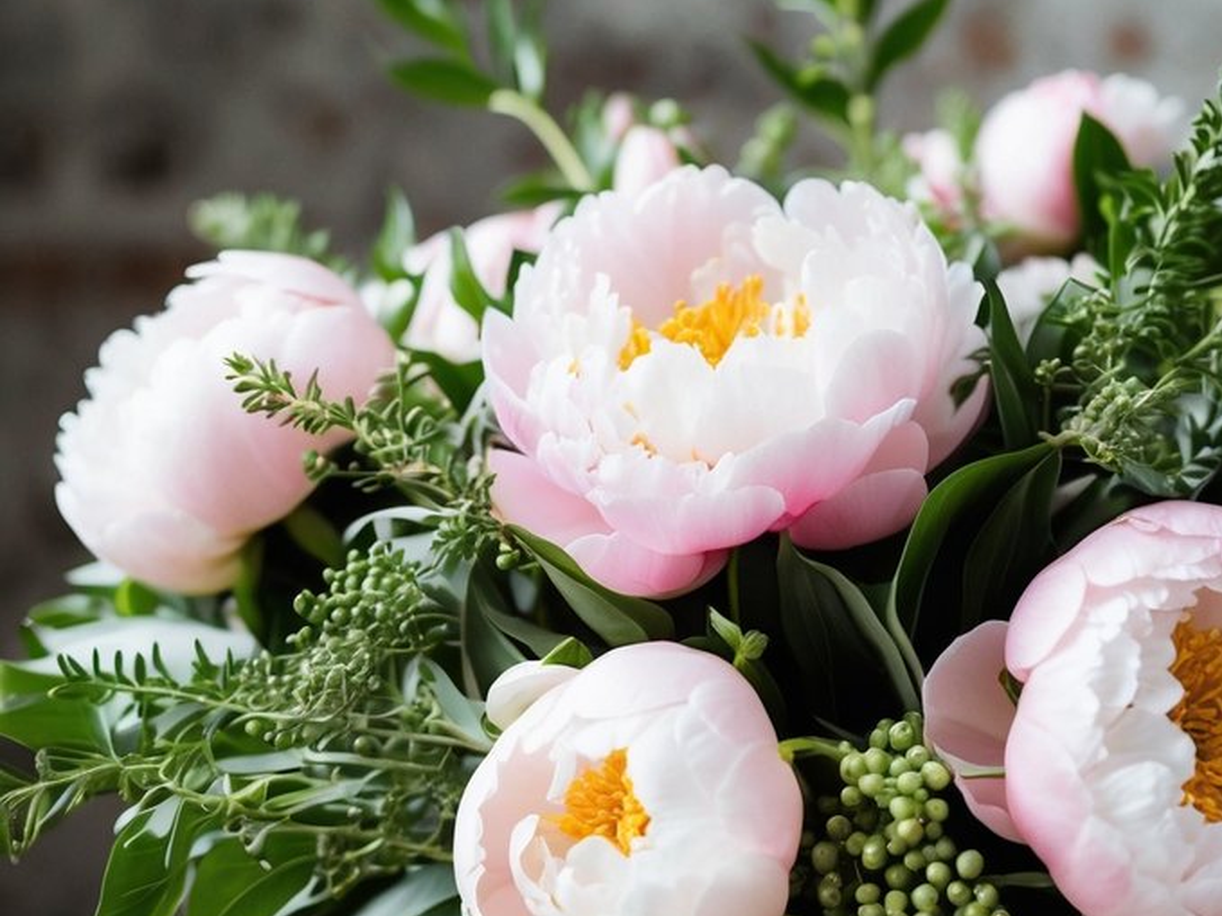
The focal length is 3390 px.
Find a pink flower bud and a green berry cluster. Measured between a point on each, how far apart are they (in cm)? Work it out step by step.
Pink flower bud: at (193, 418), depth: about 91.9 cm
Green berry cluster: at (897, 862), depth: about 87.3 cm
Gap across the image: about 22.3 cm
Depth gap = 91.9 - 87.3 = 4.6 cm
Distance = sqrt(gap across the image^2 + depth gap^2) = sqrt(22.3^2 + 4.6^2) = 22.8 cm
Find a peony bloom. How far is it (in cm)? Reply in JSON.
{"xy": [1179, 735], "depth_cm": 82.3}
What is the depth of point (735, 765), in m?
0.827
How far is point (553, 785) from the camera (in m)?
0.840
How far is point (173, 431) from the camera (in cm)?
92.0
